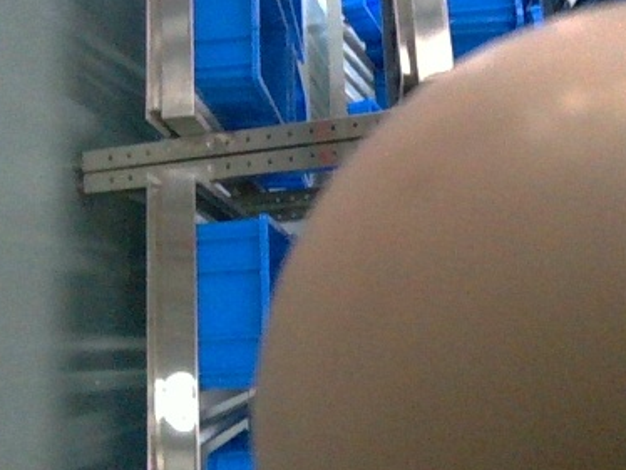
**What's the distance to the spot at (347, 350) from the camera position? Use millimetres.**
roughly 68 millimetres

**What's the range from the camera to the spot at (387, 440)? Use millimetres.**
roughly 64 millimetres

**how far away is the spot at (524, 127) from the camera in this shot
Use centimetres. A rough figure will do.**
roughly 6 centimetres

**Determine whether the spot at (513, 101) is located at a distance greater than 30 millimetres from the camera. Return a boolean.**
true

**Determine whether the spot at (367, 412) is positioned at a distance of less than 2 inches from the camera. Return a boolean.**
false

